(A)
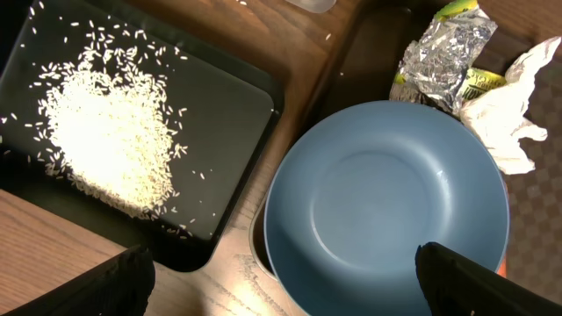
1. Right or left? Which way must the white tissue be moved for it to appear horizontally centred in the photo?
left
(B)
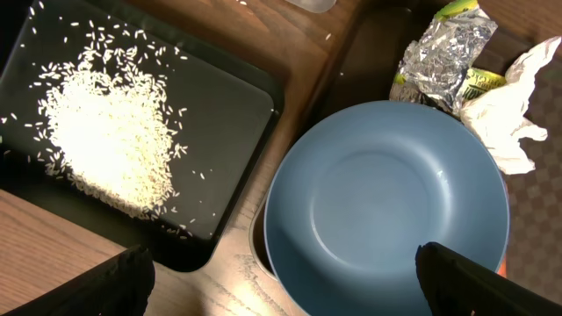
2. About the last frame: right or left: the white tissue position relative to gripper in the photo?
right
